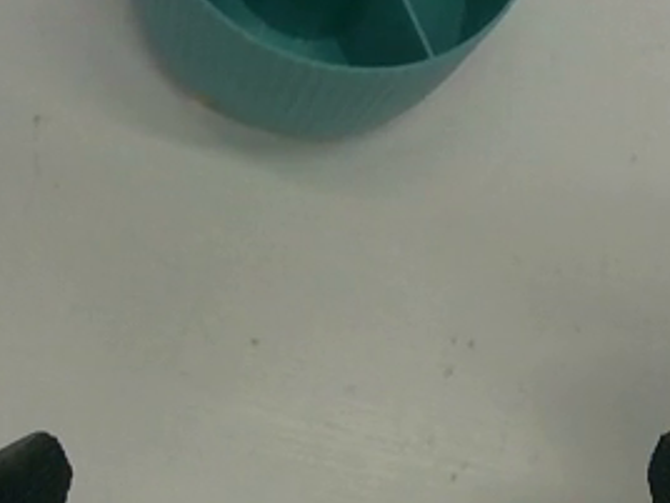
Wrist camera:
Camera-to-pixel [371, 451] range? 40.3 cm
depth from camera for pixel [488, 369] 42.4 cm
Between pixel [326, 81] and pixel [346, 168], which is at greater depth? pixel [346, 168]
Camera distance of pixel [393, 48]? 36.8 cm
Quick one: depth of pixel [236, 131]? 42.3 cm
